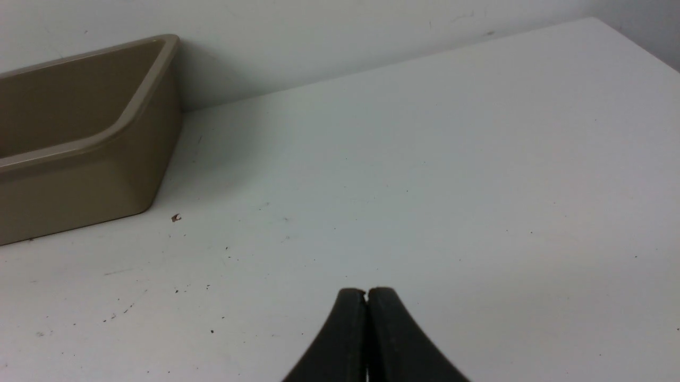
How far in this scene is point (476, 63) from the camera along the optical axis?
513 millimetres

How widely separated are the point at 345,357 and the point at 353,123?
0.404m

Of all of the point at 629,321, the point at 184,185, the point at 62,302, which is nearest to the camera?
the point at 629,321

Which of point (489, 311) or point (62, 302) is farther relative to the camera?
point (62, 302)

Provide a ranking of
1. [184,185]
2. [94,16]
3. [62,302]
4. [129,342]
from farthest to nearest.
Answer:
1. [94,16]
2. [184,185]
3. [62,302]
4. [129,342]

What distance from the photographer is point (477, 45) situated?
0.548 meters

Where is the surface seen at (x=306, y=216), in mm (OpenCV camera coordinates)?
(-34, 13, 378)

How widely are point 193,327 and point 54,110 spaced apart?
14.27 inches

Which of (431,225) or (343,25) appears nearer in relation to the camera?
(431,225)

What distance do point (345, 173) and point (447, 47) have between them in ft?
0.803

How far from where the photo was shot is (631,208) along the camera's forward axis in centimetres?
31.3

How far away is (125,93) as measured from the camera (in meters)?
0.532

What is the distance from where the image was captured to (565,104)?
420 mm

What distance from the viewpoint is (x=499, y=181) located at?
36.1 centimetres

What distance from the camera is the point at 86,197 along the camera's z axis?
1.295 feet

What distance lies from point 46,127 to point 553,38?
56.7cm

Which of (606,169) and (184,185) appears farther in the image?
(184,185)

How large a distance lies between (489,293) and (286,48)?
376 millimetres

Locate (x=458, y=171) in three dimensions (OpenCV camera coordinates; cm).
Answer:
(8.6, -2.3, 38.2)

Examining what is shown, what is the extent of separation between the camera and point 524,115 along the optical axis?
1.383ft

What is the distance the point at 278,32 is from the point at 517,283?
0.382m

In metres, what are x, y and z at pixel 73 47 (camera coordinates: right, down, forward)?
(-0.299, -0.165, 0.522)

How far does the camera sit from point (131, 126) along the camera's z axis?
365 mm
